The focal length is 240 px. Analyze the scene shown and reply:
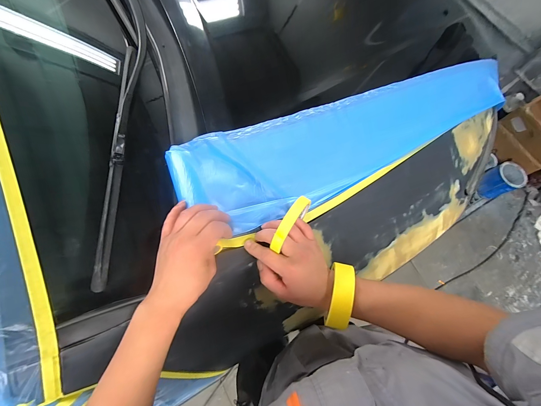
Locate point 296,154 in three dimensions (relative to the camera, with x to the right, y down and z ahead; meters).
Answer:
(0.049, -0.091, 0.447)

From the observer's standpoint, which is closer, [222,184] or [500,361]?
[500,361]

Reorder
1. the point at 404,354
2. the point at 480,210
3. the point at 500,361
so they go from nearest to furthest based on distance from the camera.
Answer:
the point at 500,361 → the point at 404,354 → the point at 480,210

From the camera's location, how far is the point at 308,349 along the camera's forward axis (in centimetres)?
40.9

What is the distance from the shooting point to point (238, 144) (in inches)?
16.65

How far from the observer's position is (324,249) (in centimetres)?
44.6

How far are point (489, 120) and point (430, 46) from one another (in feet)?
2.163

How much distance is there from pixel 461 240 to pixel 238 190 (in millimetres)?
1400

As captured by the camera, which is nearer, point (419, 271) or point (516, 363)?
point (516, 363)

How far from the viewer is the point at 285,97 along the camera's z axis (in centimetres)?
58.3

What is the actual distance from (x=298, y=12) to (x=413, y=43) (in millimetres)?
1334

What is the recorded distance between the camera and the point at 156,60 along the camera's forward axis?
20.96 inches

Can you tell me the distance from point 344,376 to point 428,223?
0.420 m

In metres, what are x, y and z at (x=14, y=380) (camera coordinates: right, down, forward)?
(-0.275, 0.191, 0.258)

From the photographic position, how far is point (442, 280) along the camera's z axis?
1.341 metres

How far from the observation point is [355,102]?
0.513 metres

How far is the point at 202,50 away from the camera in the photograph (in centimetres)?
49.3

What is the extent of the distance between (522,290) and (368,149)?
5.061ft

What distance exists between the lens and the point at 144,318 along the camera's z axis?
11.05 inches

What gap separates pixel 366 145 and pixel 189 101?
1.259 ft

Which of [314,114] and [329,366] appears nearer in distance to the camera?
[329,366]

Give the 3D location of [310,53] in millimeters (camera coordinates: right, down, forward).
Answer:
(381, -1408, 2272)

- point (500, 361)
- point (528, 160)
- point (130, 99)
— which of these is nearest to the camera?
point (500, 361)
